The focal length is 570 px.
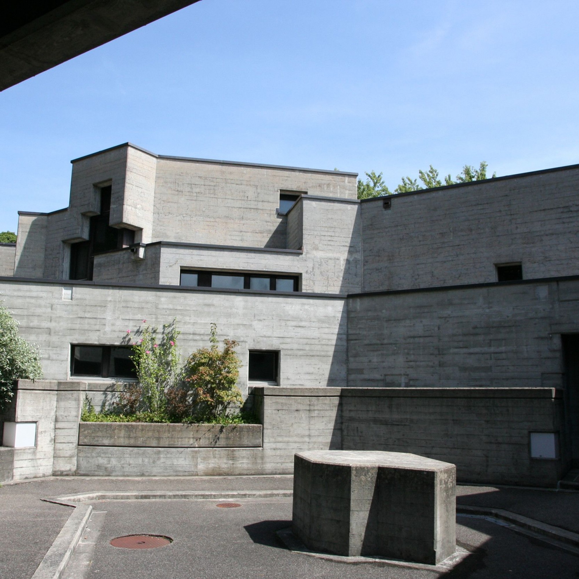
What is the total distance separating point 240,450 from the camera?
14633 millimetres

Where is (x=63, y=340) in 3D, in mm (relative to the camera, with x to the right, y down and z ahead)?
(-6162, 1378, 15523)

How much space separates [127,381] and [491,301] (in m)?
10.3

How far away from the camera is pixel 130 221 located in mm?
22719

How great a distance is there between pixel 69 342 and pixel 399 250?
470 inches

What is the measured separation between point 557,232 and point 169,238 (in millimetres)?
14706

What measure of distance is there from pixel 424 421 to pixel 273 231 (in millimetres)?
12375

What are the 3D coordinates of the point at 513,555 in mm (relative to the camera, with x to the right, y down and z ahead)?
(3121, 3706, 7934)

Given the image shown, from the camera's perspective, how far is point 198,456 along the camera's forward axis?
1434 cm

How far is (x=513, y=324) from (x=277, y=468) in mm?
7322

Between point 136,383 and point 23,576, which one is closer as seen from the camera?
point 23,576

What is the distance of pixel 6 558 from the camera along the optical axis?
22.9 feet

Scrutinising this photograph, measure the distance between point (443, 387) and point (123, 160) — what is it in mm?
15397

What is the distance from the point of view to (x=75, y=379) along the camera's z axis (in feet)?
51.5

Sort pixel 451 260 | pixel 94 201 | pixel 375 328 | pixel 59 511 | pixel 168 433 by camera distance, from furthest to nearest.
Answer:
pixel 94 201
pixel 451 260
pixel 375 328
pixel 168 433
pixel 59 511

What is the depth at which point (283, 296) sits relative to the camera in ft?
56.2

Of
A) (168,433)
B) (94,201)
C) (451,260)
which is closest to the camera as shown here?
(168,433)

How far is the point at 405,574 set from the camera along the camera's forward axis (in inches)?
278

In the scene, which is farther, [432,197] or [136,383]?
[432,197]

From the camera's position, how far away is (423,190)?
2081cm

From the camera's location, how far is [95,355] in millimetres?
15977

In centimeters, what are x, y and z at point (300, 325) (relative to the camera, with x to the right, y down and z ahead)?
(33, 108, 1709)

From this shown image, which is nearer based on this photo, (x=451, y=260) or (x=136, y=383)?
(x=136, y=383)
